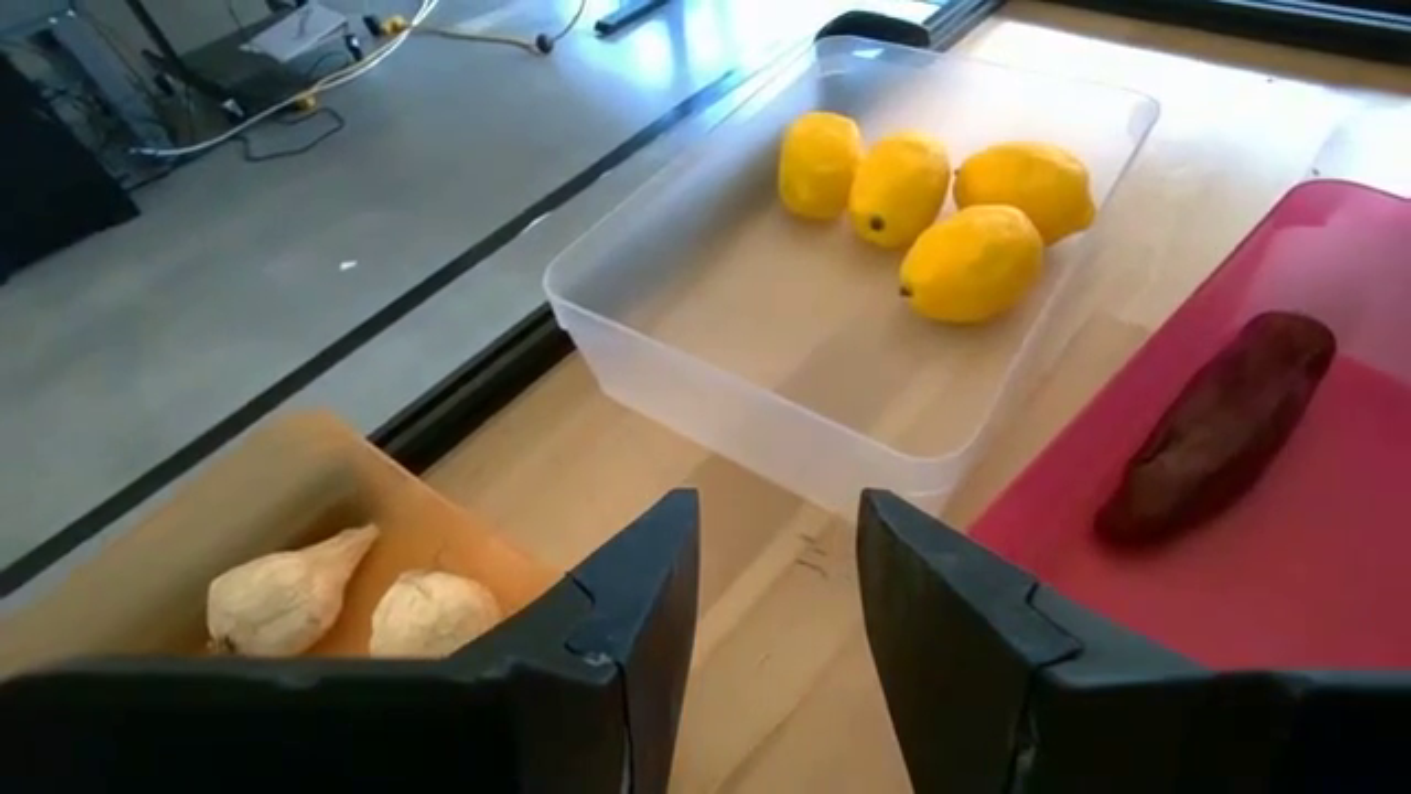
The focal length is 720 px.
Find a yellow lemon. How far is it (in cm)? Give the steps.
Position in the image: (905, 173)
Edge pixels: (880, 245), (918, 132)
Span in pixels = sqrt((918 - 880)**2 + (245 - 132)**2) = 119 px
Actual span ~ 6.1 cm
Depth = focal length * actual span / span in pixels = 720 * 6.1 / 119 = 36.9 cm
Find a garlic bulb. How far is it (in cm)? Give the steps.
Position in the image: (276, 596)
Edge pixels: (284, 552), (313, 642)
Span in pixels = sqrt((313 - 284)**2 + (642 - 552)**2) = 95 px
Actual span ~ 3.4 cm
Depth = focal length * actual span / span in pixels = 720 * 3.4 / 95 = 25.8 cm
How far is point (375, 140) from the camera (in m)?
2.281
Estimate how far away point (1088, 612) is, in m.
0.068
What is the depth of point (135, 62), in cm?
228.3
